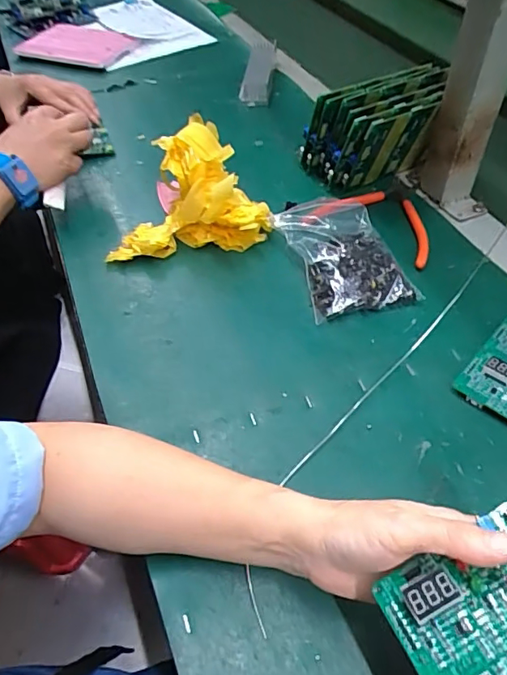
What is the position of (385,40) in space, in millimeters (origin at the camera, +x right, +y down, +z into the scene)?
(294, -660, 1124)

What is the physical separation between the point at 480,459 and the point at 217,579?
0.665ft

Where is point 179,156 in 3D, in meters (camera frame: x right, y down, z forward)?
(-0.071, -0.173, 0.484)

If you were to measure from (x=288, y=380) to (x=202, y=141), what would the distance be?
0.24m

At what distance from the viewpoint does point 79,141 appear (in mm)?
529

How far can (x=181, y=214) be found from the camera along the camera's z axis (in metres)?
0.50

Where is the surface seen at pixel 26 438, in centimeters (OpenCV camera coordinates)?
(-14.1, 6.3, 31.5)

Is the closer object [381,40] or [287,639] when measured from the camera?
[287,639]

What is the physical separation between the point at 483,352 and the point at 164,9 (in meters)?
0.87

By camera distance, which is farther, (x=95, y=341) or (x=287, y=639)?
(x=95, y=341)

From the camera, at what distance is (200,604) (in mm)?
308

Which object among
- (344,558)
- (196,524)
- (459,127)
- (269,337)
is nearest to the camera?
(344,558)

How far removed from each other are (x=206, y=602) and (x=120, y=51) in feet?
2.65

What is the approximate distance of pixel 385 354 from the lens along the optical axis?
42.8 cm

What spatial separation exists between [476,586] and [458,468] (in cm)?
13.4

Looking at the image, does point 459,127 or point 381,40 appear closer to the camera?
point 459,127

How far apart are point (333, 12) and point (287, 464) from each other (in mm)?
1031

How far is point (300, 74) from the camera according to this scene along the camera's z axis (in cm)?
79.3

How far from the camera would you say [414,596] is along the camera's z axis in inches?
9.17

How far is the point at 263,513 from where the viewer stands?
0.28 meters

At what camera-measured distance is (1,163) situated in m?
0.48

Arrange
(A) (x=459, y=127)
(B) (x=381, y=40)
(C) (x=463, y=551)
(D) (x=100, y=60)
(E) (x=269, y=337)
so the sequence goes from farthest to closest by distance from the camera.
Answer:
(B) (x=381, y=40), (D) (x=100, y=60), (A) (x=459, y=127), (E) (x=269, y=337), (C) (x=463, y=551)

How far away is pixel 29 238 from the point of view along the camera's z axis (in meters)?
0.81
